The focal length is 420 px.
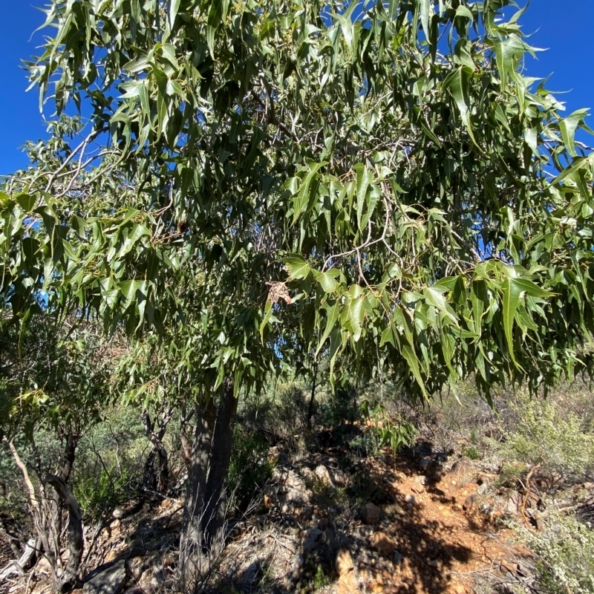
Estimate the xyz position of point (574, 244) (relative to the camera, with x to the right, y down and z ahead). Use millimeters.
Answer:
(944, -178, 1435)

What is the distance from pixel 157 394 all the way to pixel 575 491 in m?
4.78

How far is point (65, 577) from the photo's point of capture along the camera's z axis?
3646 mm

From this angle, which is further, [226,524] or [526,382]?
[226,524]

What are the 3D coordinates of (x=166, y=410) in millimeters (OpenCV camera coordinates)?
(-1654, 1437, 5352)

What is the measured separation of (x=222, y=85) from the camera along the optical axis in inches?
61.2

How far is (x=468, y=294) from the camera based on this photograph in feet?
3.53

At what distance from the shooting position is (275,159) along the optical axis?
2.05 meters

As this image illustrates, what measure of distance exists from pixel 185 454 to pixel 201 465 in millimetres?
2079

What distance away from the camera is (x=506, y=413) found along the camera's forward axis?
6.55m

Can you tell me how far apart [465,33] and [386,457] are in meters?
5.94

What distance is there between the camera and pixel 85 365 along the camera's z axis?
3.95 meters

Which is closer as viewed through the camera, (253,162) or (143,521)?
(253,162)

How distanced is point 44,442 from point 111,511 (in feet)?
6.16

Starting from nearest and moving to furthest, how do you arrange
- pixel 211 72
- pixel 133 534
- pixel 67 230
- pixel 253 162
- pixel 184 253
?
1. pixel 67 230
2. pixel 211 72
3. pixel 253 162
4. pixel 184 253
5. pixel 133 534

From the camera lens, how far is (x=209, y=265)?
1966 mm

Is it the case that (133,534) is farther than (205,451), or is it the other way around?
(133,534)

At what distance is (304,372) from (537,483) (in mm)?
3926

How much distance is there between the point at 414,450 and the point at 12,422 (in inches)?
211

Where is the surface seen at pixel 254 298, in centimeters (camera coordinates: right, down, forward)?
(-23, 1, 225)

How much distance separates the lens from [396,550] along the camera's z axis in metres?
4.17

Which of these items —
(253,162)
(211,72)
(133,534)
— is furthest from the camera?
(133,534)

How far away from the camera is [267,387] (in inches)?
96.1
